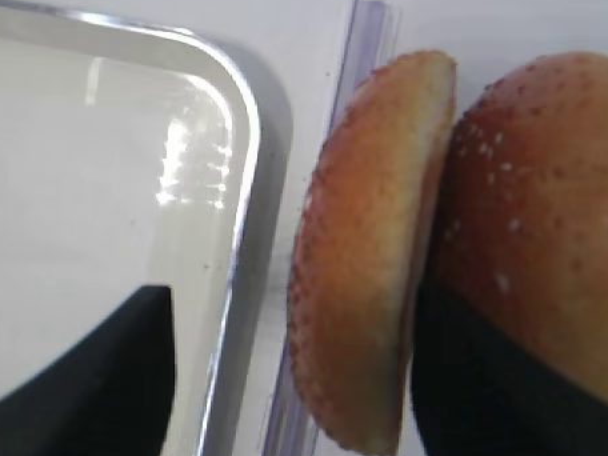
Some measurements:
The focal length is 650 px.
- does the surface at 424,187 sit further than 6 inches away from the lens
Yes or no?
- no
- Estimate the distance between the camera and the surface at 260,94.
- 8.5 inches
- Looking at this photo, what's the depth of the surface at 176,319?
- 8.9 inches
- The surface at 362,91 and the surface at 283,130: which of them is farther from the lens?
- the surface at 283,130
